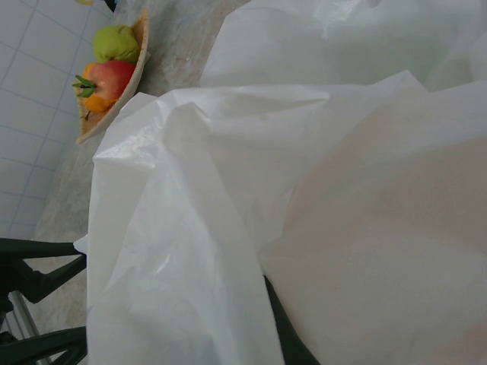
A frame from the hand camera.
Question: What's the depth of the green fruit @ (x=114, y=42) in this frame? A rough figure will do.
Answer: Maybe 415 mm.

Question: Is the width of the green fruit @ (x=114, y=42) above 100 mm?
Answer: no

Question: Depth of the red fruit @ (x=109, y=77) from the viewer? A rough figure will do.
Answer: It's roughly 415 mm from the lens.

